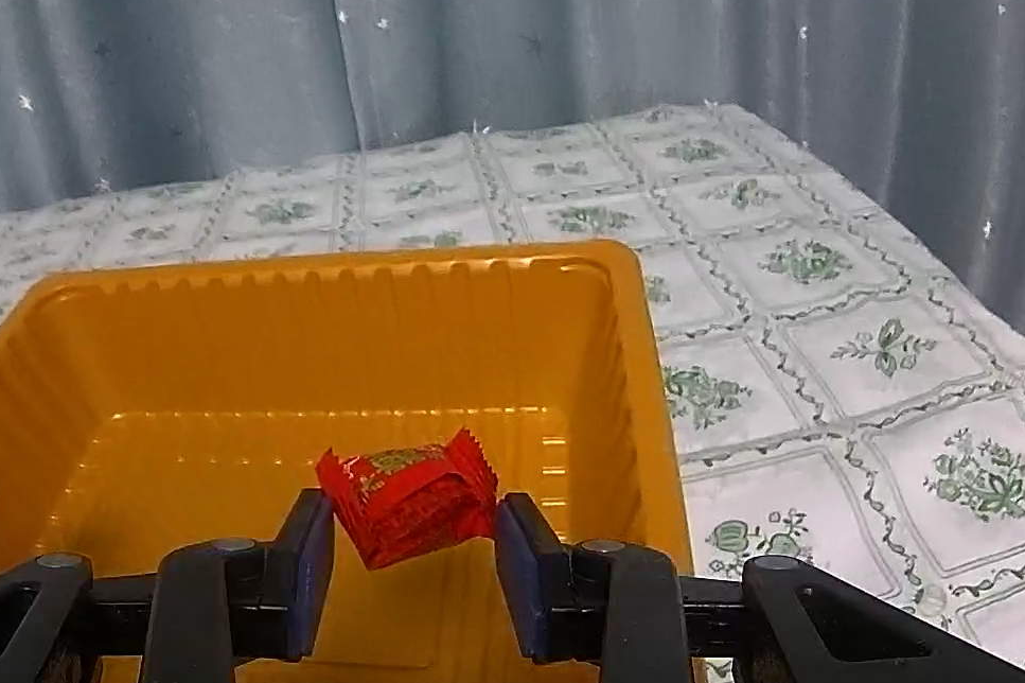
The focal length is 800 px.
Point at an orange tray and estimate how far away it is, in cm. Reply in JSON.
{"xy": [160, 408], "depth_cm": 35.7}
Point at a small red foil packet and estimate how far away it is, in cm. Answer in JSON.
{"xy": [402, 504], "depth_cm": 14.1}
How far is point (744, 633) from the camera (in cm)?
8.2
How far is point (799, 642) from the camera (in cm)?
6.8
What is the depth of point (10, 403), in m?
0.31
